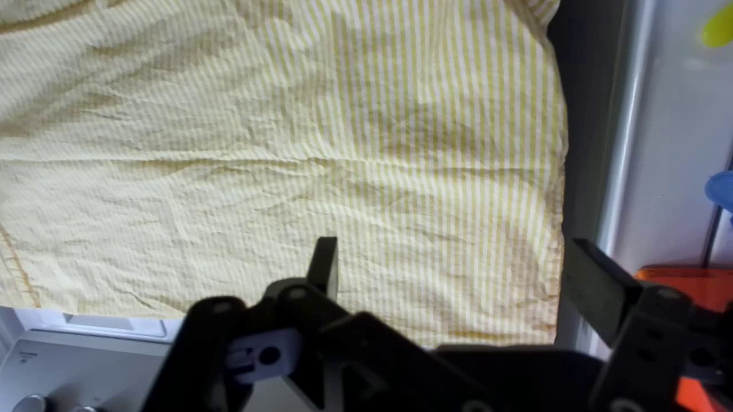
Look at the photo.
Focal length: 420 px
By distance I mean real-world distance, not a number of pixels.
What's the as-the-crow-flies distance from the point at <192, 103> to the point at <555, 323>? Tell me briefly.
Answer: About 438mm.
Is the point at <436, 65> less than 500mm from the camera? Reply YES or NO.
Answer: YES
how far is it the point at <663, 196> to the point at <542, 149>
Tell me briefly.
Answer: Looks like 122mm.
